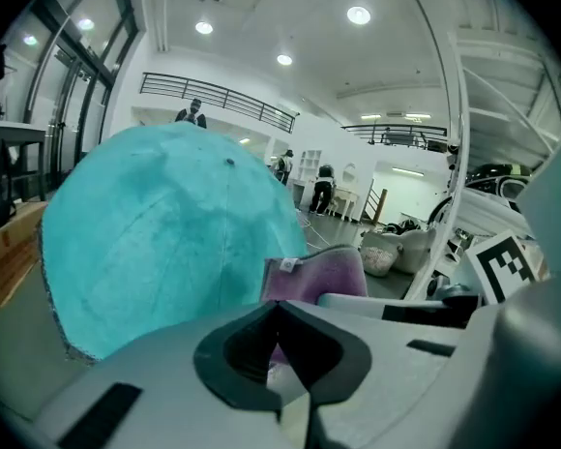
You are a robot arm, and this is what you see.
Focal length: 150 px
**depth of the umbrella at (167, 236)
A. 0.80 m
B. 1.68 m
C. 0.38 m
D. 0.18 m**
D

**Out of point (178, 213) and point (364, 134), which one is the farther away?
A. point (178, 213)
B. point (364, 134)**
B

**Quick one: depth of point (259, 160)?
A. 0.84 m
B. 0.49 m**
B

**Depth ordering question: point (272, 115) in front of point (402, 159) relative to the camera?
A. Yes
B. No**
B

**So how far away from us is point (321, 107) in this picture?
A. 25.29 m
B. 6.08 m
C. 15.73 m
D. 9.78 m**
B

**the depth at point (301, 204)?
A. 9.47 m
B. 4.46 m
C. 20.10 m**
B

